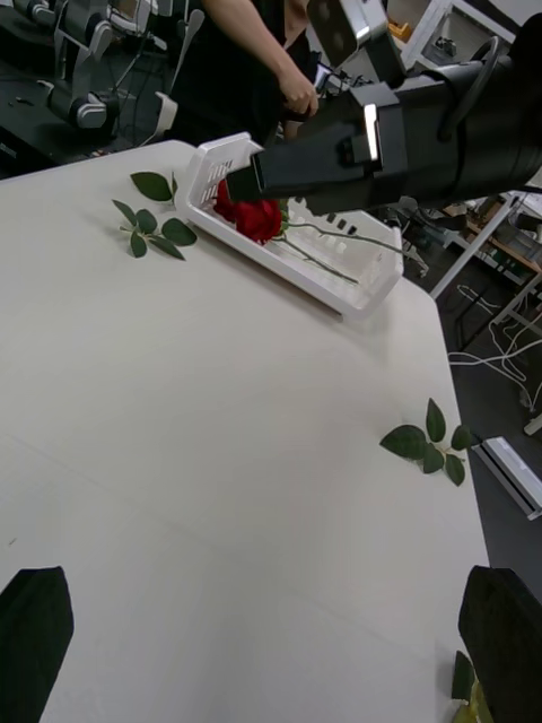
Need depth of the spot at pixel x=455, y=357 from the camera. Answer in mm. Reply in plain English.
From where the picture was taken, the spot at pixel x=455, y=357 is about 3107 mm away.
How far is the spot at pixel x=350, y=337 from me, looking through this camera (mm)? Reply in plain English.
The spot at pixel x=350, y=337 is at a depth of 712 mm.
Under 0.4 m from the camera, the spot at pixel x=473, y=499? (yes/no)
no
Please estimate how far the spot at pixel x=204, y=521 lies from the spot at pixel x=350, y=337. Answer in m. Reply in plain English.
Measured in 3D, the distance from the spot at pixel x=204, y=521 to the spot at pixel x=350, y=337 is 0.435 m.
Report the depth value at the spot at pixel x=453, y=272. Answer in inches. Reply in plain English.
The z-distance from the camera to the spot at pixel x=453, y=272 is 100.0 in.
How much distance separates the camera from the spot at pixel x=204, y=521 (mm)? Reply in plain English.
The spot at pixel x=204, y=521 has a depth from the camera of 354 mm.
